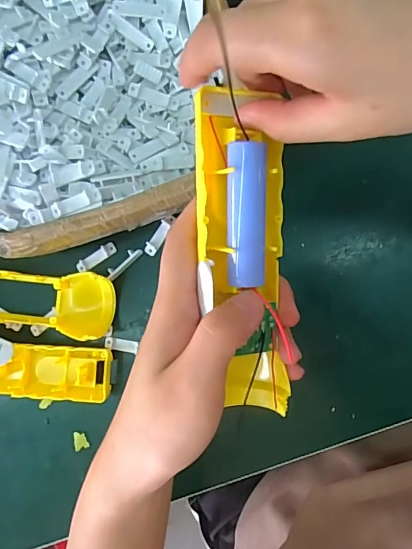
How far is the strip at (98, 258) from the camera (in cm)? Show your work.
Endpoints: (77, 269), (114, 245)
Physical size ~ 3.7 cm
Apparent size = sqrt((114 - 77)**2 + (269 - 245)**2) = 44 px
Focal length ~ 420 px
Distance = focal length * physical size / apparent size = 420 * 3.7 / 44 = 35.3 cm
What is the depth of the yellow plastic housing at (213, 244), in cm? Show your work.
Endpoints: (223, 86), (231, 407)
Physical size ~ 15.5 cm
Apparent size = sqrt((231 - 223)**2 + (407 - 86)**2) = 321 px
Distance = focal length * physical size / apparent size = 420 * 15.5 / 321 = 20.3 cm
